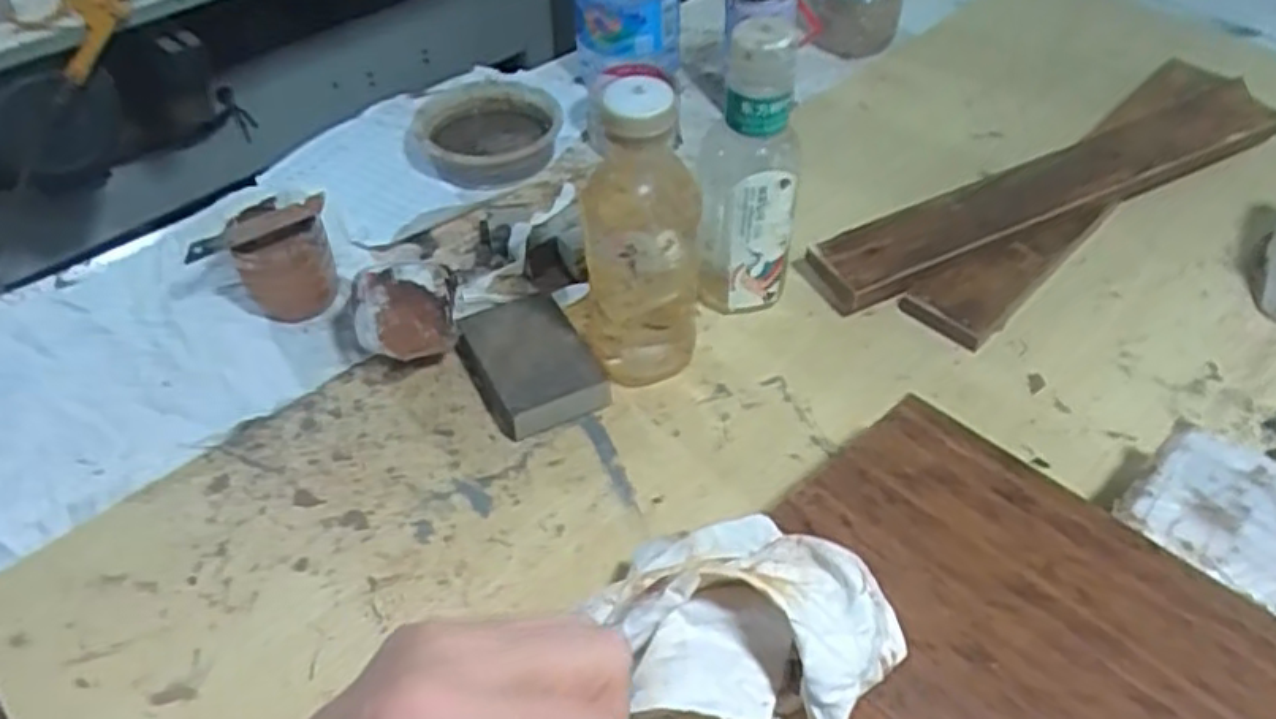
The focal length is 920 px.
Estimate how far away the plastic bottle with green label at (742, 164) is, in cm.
60.6
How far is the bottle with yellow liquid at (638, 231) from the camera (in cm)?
56.1
